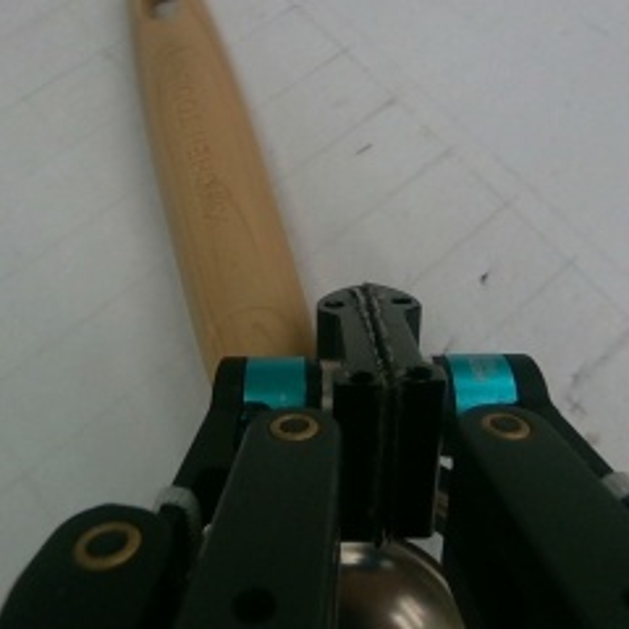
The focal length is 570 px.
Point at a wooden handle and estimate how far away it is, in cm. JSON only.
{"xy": [252, 321], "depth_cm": 9.9}
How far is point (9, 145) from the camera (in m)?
0.13
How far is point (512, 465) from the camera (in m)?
0.06
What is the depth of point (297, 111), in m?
0.14
